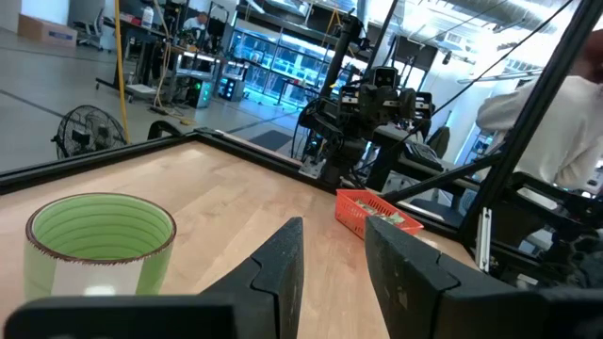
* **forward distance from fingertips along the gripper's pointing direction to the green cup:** 11 cm.
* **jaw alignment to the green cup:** 17 cm to the left and 7 cm down.
